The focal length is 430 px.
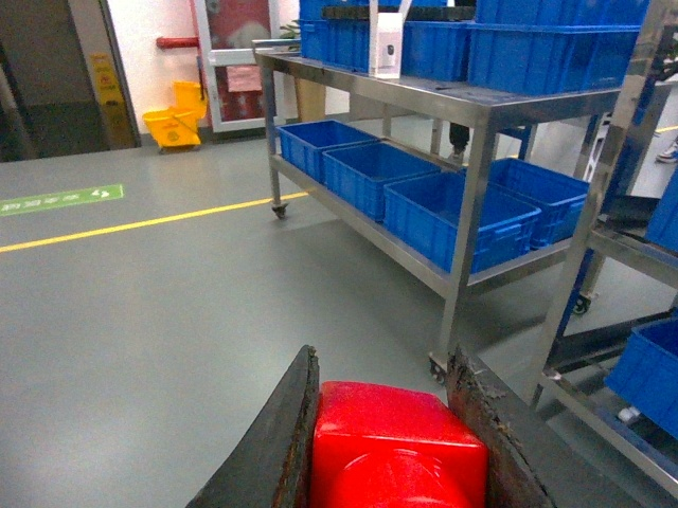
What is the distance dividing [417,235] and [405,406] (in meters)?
1.326

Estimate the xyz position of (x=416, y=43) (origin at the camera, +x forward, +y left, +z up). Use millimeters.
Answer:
(1449, -246, 758)

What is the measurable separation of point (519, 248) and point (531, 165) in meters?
0.516

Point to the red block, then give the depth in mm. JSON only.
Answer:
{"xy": [397, 445], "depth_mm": 75}

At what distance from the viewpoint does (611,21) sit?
112.5 cm

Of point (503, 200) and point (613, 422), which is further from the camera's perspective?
point (503, 200)

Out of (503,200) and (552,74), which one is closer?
(552,74)

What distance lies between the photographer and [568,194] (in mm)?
1576

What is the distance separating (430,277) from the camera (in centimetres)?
131.9

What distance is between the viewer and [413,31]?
144.1 cm

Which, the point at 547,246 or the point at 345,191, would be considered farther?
the point at 345,191

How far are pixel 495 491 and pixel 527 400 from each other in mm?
1249

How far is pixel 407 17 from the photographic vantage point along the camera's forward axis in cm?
142.4

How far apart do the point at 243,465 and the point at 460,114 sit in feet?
3.585

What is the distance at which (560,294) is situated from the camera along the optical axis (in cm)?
100.4

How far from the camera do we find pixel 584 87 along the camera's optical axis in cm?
116.2

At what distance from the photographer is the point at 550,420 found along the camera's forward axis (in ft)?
4.299

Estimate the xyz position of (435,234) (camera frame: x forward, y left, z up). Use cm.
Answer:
(130.9, -27.9, 9.3)
